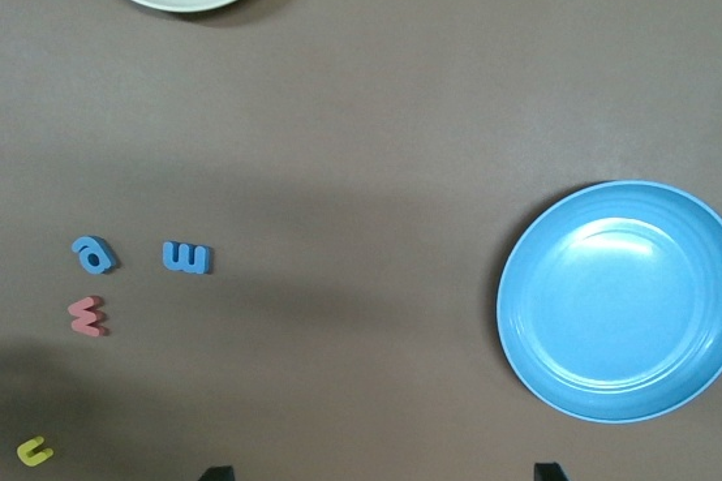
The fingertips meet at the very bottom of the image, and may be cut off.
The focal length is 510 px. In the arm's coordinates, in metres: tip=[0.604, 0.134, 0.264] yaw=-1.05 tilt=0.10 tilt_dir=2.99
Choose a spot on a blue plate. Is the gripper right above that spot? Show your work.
Blue plate: pixel (623, 291)
Going straight down, the gripper lands at: (423, 297)
Gap right in the image ≈ 0.165 m
Gap up in the image ≈ 0.006 m
Image right, in the arm's axes = (cos(yaw), sin(yaw)) = (cos(-1.05), sin(-1.05)) = (0.498, -0.867)
Image up, in the arm's axes = (-sin(yaw), cos(yaw)) = (0.867, 0.498)
Move = gap right × image right + gap up × image up = 0.165 × (0.498, -0.867) + 0.006 × (0.867, 0.498) = (0.087, -0.140) m
Goal = tip + move = (0.604, 0.134) + (0.087, -0.140) = (0.691, -0.006) m
Length of the move = √(0.087² + (-0.140)²) = 0.165 m
Lined up (within 0.02 m)? 0.165 ≥ 0.02, so no
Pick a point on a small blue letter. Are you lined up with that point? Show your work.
Small blue letter: pixel (97, 258)
Going straight down, the gripper lands at: (423, 297)
Gap right in the image ≈ -0.280 m
Gap up in the image ≈ 0.034 m
Image right, in the arm's axes = (cos(yaw), sin(yaw)) = (cos(-1.05), sin(-1.05)) = (0.498, -0.867)
Image up, in the arm's axes = (-sin(yaw), cos(yaw)) = (0.867, 0.498)
Move = gap right × image right + gap up × image up = -0.280 × (0.498, -0.867) + 0.034 × (0.867, 0.498) = (-0.110, 0.260) m
Goal = tip + move = (0.604, 0.134) + (-0.110, 0.260) = (0.494, 0.394) m
Length of the move = √((-0.110)² + 0.260²) = 0.282 m
Lined up (within 0.02 m)? 0.282 ≥ 0.02, so no
